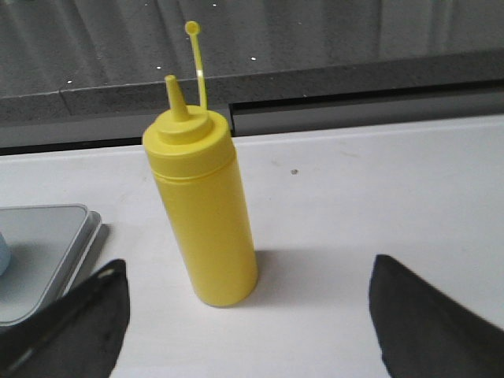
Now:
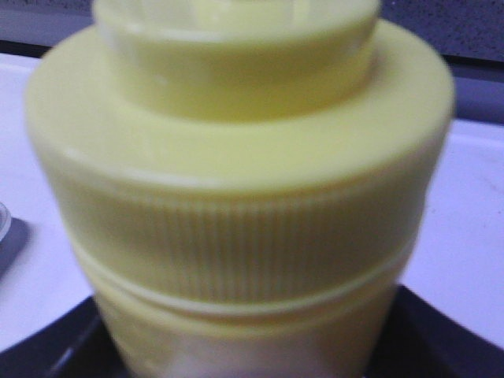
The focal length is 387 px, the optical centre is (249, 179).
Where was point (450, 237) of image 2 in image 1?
[329, 179]
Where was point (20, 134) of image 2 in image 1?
[79, 187]
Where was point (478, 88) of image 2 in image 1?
[329, 112]
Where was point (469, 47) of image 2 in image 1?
[315, 92]
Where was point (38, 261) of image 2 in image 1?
[118, 237]
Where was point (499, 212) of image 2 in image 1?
[351, 164]
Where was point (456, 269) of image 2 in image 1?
[334, 190]
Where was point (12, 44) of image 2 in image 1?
[51, 144]
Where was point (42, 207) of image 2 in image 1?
[109, 216]
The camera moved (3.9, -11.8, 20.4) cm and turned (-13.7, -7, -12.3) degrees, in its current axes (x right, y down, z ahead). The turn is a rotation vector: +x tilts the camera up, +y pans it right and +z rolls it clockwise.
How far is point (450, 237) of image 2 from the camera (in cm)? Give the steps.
Same point in image 1: (329, 179)
Lens distortion: small
With the camera's turn undone = (329, 179) rotated by (13.7, 7, 12.3) degrees = (391, 107)
Disparity in y = 107 − 237 = -130 px
Pixels from centre = 107 − 179 = -72 px
Depth = (focal length × move down − pixels from centre × move ahead) ÷ disparity = (387 × (-11.8) − (-72) × 20.4) ÷ (-130) = (-4566.6 − (-1468.8)) ÷ (-130) = -3097.8 ÷ (-130) = 23.8 cm
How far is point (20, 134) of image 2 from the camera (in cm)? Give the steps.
Same point in image 1: (79, 187)
Lens distortion: small
With the camera's turn undone = (79, 187) rotated by (13.7, 7, 12.3) degrees = (140, 64)
Disparity in x = 140 − 20 = 120 px
Pixels from centre = 140 − 249 = -109 px
Depth = (focal length × move right − pixels from centre × move ahead) ÷ disparity = (387 × 3.9 − (-109) × 20.4) ÷ 120 = (1509.3 − (-2223.6)) ÷ 120 = 3732.9 ÷ 120 = 31.1 cm
